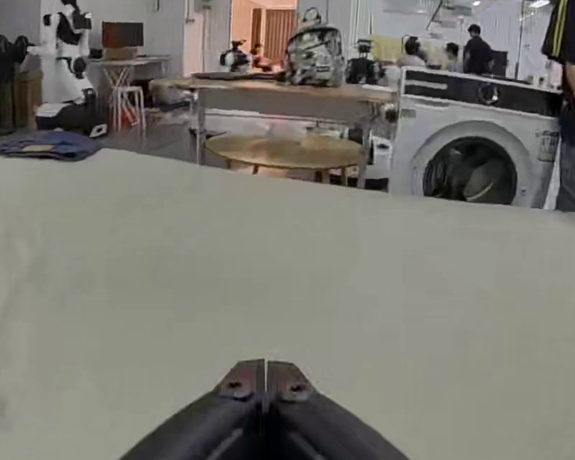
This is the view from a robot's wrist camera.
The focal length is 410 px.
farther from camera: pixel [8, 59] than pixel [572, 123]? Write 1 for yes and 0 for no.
1
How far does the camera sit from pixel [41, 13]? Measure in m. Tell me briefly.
Roughly 3.75 metres.
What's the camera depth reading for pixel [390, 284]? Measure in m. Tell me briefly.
0.54 metres from the camera.
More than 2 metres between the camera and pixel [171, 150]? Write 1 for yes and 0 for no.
1
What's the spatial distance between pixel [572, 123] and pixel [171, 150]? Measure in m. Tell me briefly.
About 3.16 metres apart.
